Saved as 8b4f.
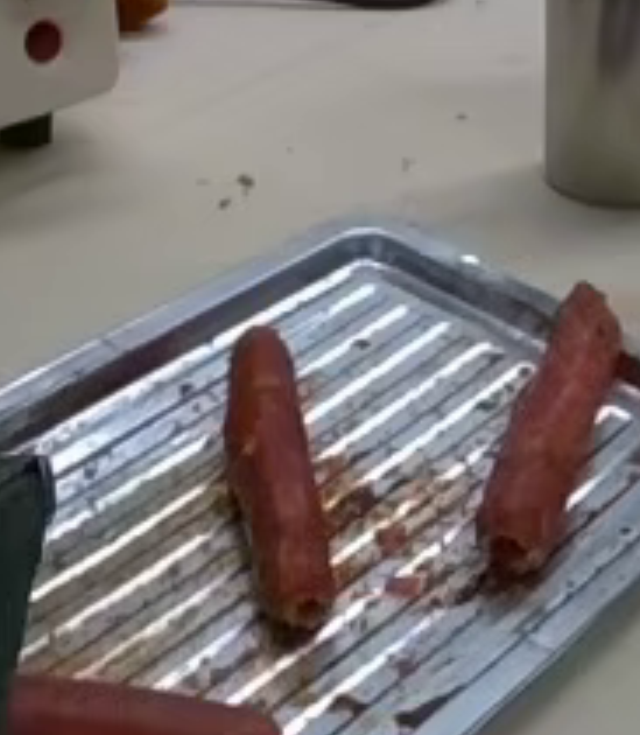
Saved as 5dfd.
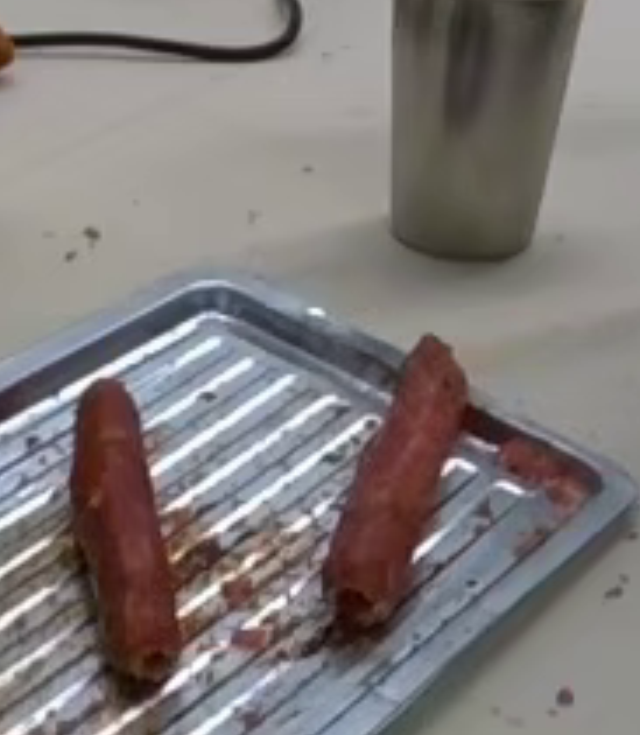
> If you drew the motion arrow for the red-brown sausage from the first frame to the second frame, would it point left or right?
Left.
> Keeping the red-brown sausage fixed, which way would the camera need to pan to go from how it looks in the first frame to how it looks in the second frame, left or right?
Right.
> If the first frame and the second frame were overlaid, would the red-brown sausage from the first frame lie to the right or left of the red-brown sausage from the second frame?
Right.
